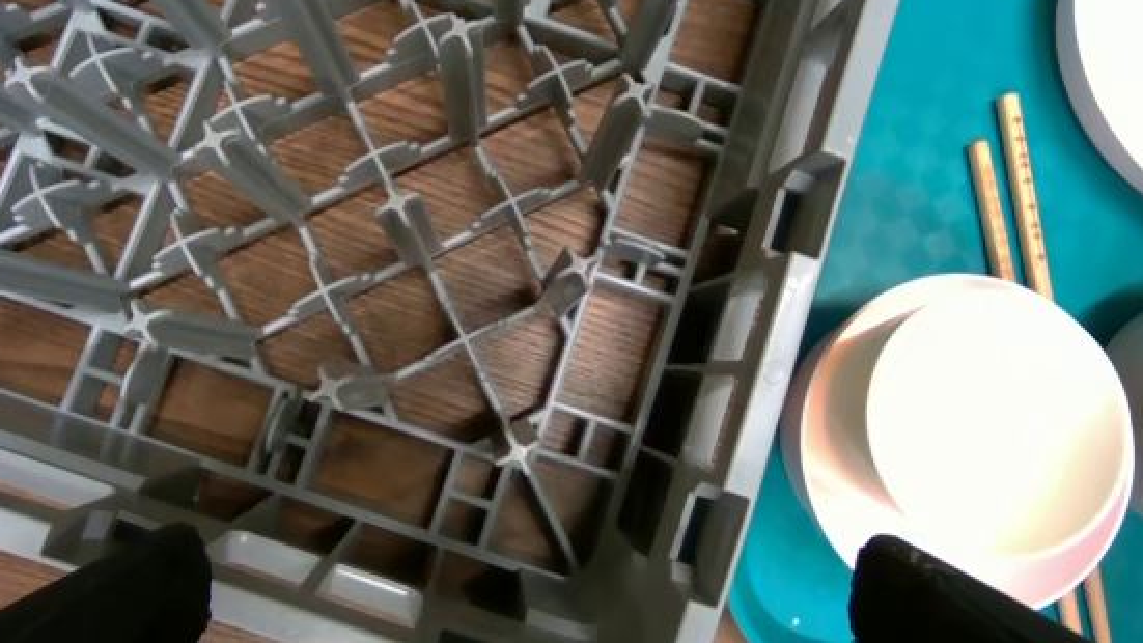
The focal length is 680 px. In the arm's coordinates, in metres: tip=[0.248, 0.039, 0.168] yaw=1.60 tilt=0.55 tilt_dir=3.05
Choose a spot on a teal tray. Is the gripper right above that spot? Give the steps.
Teal tray: at (971, 50)
Where the gripper would land: (499, 452)
Offset right in the image ≈ 0.205 m
Offset up in the image ≈ 0.171 m
Image right, in the arm's axes = (cos(yaw), sin(yaw)) = (cos(1.60), sin(1.60)) = (-0.029, 1.000)
Image up, in the arm's axes = (-sin(yaw), cos(yaw)) = (-1.000, -0.029)
Move = offset right × image right + offset up × image up = 0.205 × (-0.029, 1.000) + 0.171 × (-1.000, -0.029) = (-0.177, 0.200) m
Target = tip + move = (0.248, 0.039) + (-0.177, 0.200) = (0.071, 0.239) m
Distance to move = √((-0.177)² + 0.200²) = 0.267 m
Lined up (within 0.02 m)? 0.267 ≥ 0.02, so no
